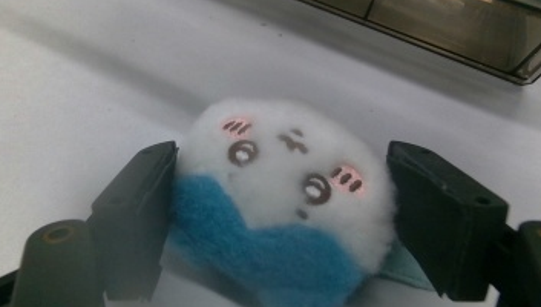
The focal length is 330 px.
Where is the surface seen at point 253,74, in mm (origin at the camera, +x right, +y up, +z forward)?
(-8, 35, 146)

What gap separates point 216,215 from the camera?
0.239 ft

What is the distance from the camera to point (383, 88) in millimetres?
151

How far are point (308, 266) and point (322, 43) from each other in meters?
0.12

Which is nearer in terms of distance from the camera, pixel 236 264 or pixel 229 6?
pixel 236 264

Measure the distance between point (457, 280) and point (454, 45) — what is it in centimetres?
13.3

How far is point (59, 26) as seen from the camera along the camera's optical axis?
0.15 meters

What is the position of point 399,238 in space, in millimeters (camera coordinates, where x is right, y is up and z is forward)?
(32, -21, 85)

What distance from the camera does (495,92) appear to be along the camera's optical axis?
15.8cm

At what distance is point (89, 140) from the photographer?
4.66 inches

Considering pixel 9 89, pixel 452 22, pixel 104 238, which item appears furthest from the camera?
pixel 452 22

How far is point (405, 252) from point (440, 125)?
0.244ft

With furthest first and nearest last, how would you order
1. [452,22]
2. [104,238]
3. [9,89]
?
1. [452,22]
2. [9,89]
3. [104,238]

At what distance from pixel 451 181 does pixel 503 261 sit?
1.7cm

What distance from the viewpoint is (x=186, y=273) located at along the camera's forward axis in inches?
3.89

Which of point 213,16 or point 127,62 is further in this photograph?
point 213,16

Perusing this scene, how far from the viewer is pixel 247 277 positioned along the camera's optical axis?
74 mm

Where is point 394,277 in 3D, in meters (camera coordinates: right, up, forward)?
(0.036, -0.036, 0.100)

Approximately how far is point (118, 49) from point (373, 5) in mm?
123

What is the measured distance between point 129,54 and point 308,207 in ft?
0.38

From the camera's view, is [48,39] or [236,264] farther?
[48,39]

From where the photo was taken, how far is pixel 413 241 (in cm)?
8.0

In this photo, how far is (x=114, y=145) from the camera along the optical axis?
0.389 ft
